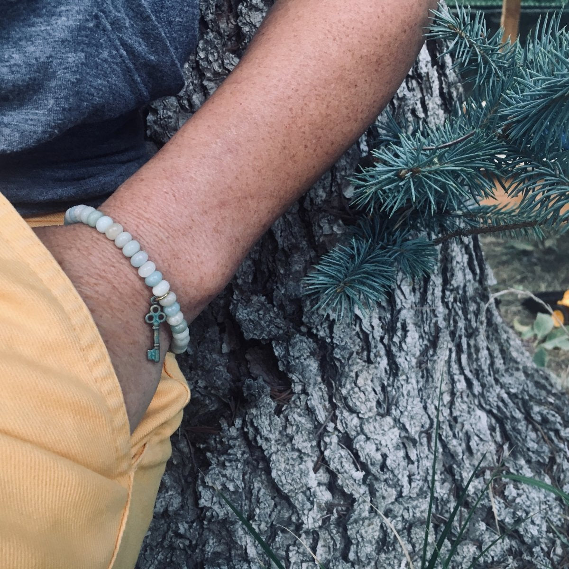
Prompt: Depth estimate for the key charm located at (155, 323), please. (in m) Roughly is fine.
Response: 0.27 meters

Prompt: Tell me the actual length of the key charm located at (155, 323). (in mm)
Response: 22 millimeters

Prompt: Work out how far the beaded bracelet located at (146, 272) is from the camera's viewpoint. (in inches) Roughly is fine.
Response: 11 inches

